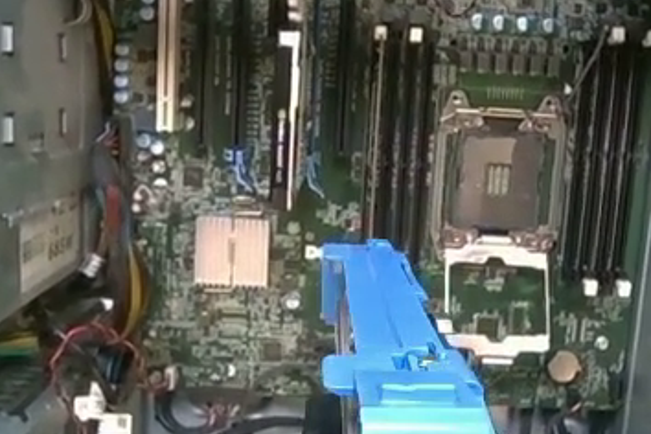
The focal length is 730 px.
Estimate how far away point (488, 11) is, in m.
0.429
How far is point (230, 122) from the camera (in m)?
0.437
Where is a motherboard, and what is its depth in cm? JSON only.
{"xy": [431, 85], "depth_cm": 43.2}
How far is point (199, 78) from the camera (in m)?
0.424
